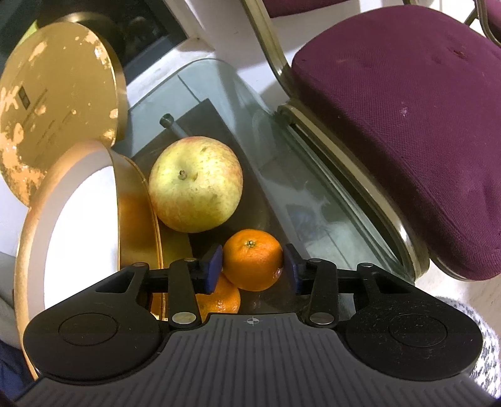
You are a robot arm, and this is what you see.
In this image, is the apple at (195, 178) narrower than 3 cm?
Nope
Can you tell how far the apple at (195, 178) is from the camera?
15.7 cm
